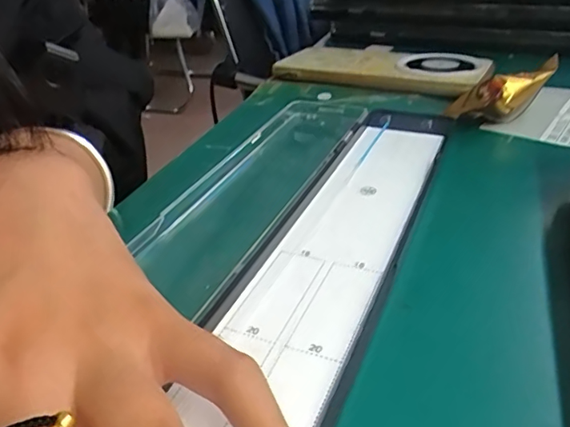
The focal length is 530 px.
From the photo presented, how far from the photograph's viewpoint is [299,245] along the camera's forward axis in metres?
0.230

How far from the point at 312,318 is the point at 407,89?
9.90 inches

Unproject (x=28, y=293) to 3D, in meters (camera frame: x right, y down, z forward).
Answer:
(-0.073, 0.023, 0.150)

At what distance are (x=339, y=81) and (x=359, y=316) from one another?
258 mm

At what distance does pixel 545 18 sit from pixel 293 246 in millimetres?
431

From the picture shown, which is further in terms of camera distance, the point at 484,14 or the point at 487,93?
the point at 484,14

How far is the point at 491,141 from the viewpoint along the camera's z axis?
34.2 cm

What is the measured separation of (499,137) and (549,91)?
0.091 metres

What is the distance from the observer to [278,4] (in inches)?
32.23

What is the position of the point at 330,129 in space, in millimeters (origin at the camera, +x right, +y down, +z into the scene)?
(32, -59, 373)

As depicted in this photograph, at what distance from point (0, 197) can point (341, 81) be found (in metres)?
0.285

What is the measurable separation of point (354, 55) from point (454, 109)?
5.06 inches

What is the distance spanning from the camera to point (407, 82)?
39.2 cm

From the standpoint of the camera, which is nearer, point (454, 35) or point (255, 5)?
point (454, 35)

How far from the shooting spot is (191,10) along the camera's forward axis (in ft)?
7.098

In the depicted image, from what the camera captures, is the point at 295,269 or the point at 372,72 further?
the point at 372,72

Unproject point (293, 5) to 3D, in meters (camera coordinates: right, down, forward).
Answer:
(0.013, -0.327, 0.834)

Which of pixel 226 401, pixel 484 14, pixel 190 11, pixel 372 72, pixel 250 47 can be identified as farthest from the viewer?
pixel 190 11

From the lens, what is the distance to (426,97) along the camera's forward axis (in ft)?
1.259

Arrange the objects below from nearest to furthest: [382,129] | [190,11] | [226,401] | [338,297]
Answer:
1. [226,401]
2. [338,297]
3. [382,129]
4. [190,11]

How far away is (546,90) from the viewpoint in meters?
0.389

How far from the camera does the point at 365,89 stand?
0.400 m

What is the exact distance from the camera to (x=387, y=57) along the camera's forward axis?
43.7cm
